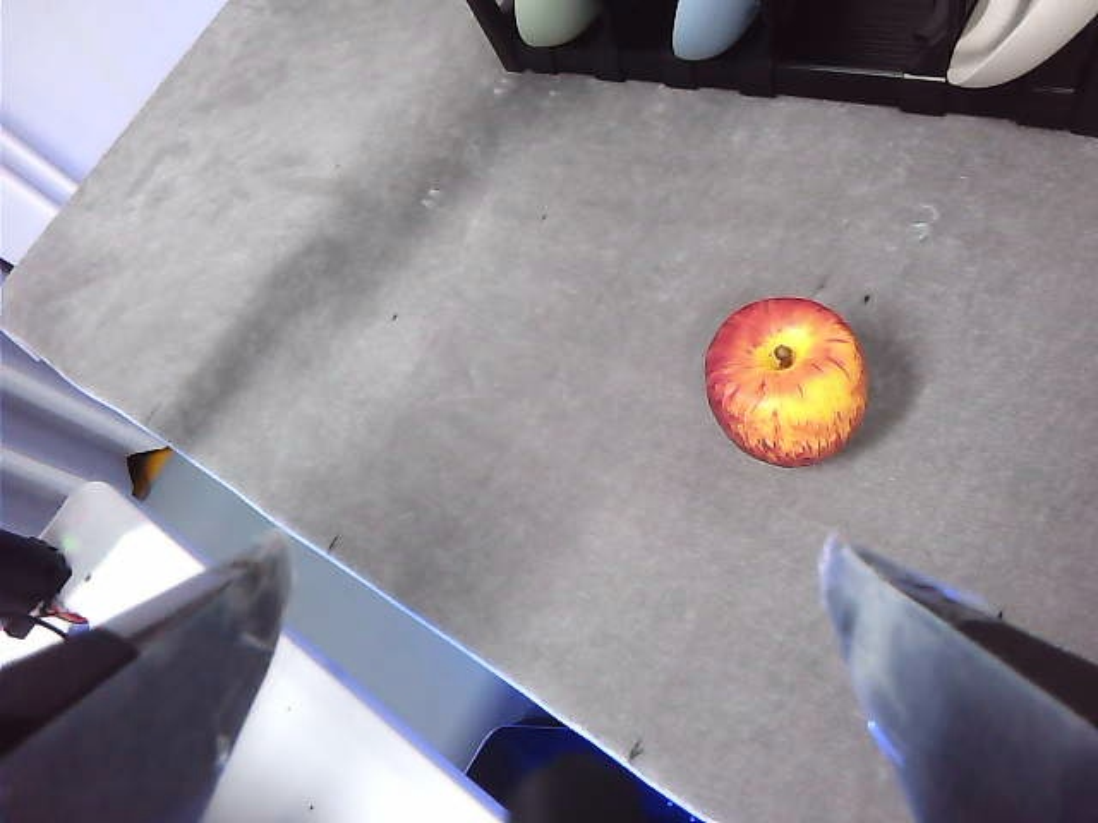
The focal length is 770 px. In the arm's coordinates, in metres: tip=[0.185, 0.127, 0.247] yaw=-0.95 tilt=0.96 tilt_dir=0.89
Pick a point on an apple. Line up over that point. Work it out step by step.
Apple: pixel (786, 381)
Where the gripper would land: (756, 749)
Offset right in the picture: about 0.038 m
Offset up in the picture: about 0.133 m
Picture right, in the arm's axes = (cos(yaw), sin(yaw)) = (cos(-0.95), sin(-0.95)) = (0.582, -0.813)
Picture up, in the arm's axes = (-sin(yaw), cos(yaw)) = (0.813, 0.582)
Move = offset right * picture right + offset up * picture up = 0.038 * (0.582, -0.813) + 0.133 * (0.813, 0.582) = (0.130, 0.047) m
Goal = tip + move = (0.185, 0.127) + (0.130, 0.047) = (0.315, 0.174) m
Length of the move = sqrt(0.130^2 + 0.047^2) = 0.138 m
Already lined up (within 0.02 m)? 0.138 >= 0.02, so no
